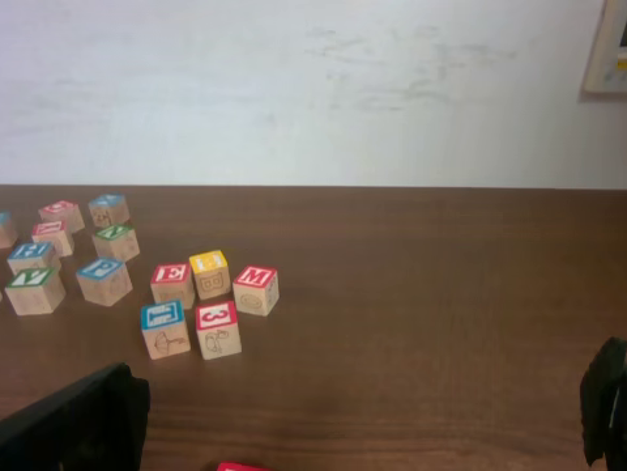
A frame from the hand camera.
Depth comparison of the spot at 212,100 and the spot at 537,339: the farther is the spot at 212,100.
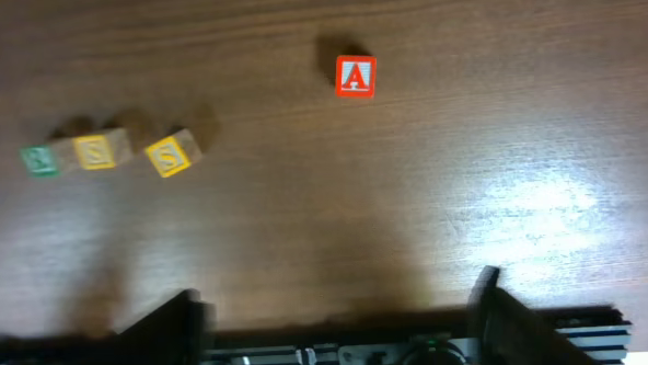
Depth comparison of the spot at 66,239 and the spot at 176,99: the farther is the spot at 66,239.
